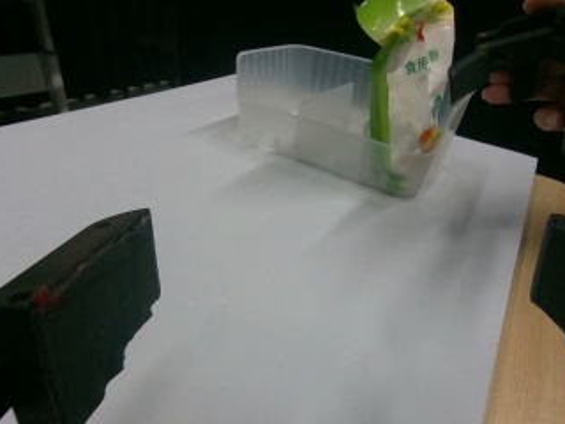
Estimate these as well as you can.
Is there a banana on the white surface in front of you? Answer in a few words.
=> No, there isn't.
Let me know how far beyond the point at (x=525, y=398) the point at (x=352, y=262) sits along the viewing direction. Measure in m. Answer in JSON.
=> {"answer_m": 0.074}
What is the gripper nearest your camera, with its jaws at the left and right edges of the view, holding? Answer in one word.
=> Nothing
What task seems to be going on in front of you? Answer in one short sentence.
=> A packaged item seems to be being placed into or taken out of a clear plastic bin.
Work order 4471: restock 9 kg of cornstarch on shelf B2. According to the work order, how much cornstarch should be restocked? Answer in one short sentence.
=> The work order calls for 9 kg of cornstarch.
